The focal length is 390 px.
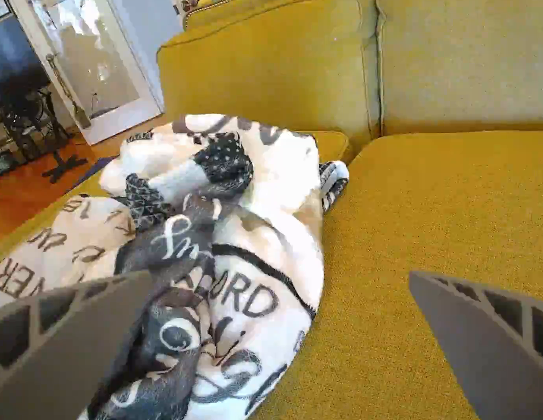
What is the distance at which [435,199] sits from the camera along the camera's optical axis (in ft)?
1.44

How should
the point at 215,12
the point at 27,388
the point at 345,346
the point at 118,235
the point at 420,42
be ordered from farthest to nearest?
1. the point at 215,12
2. the point at 420,42
3. the point at 118,235
4. the point at 345,346
5. the point at 27,388

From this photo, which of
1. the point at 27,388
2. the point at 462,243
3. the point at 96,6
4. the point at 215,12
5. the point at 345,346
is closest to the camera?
the point at 27,388

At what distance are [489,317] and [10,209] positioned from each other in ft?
12.24

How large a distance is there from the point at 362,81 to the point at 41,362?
2.514 feet

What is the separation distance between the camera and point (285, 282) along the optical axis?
1.161ft

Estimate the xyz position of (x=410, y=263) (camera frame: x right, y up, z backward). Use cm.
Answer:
(13.7, -5.4, -37.6)

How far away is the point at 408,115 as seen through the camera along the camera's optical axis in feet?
2.31

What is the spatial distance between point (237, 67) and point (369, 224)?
0.58m

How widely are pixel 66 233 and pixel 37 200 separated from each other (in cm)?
305.0

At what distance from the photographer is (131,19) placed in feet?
10.87

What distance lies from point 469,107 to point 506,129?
0.234 ft

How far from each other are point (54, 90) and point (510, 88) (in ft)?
14.29

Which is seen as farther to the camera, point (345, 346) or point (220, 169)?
point (220, 169)

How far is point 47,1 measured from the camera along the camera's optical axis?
10.258 feet

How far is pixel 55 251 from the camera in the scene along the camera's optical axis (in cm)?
41.2

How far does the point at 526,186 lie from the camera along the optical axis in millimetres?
404

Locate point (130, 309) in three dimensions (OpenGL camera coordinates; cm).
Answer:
(-3.8, -2.7, -10.3)

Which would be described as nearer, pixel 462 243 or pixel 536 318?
pixel 536 318

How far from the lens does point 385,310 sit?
344mm

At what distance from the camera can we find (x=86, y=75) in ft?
11.73

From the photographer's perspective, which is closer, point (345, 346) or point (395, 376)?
point (395, 376)

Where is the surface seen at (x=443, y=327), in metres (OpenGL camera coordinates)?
(0.042, -0.029, -0.092)
